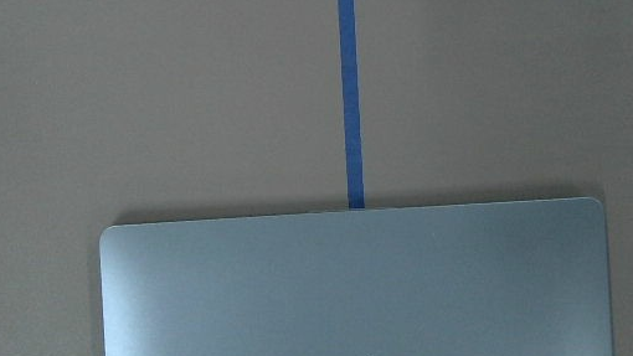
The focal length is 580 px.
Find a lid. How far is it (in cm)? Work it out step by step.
Location: (365, 294)
Endpoints: (103, 319), (610, 293)
Size in pixels = sqrt((610 - 103)^2 + (319 - 293)^2) = 508 px
Actual size ≈ 30.4 cm
Distance = focal length * actual size / size in pixels = 580 * 30.4 / 508 = 34.7 cm
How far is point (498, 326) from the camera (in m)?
0.343
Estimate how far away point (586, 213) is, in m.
0.347
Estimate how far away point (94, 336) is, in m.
0.349
